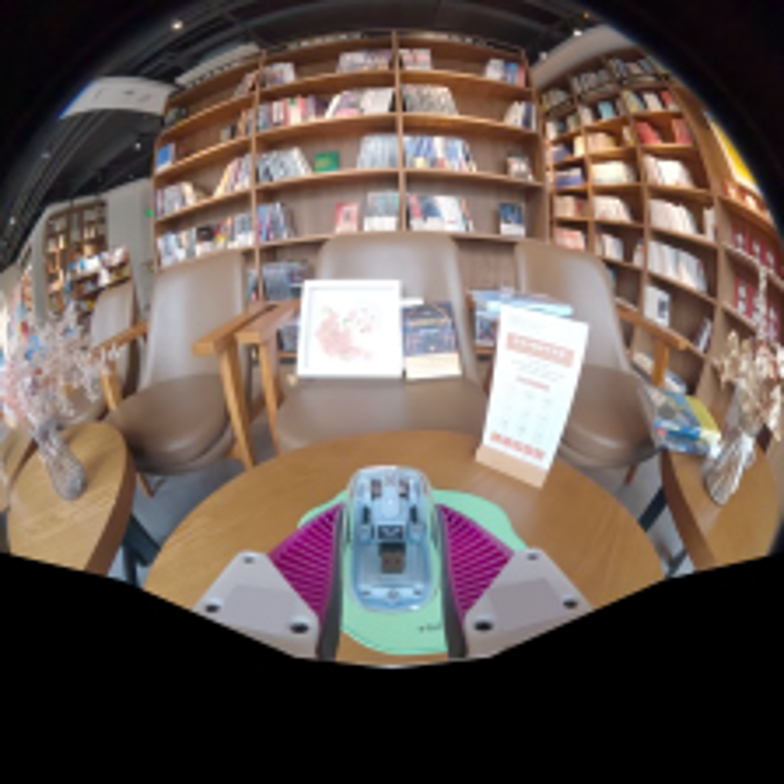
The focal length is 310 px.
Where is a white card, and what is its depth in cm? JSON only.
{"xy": [351, 327], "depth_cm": 86.1}
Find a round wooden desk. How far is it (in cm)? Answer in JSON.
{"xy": [246, 502], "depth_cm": 34.6}
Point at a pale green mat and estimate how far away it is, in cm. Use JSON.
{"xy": [414, 635], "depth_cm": 20.5}
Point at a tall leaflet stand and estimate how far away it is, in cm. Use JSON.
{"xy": [530, 386], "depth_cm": 33.6}
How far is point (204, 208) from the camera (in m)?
1.504
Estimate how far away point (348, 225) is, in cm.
173.9
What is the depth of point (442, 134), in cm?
143.9
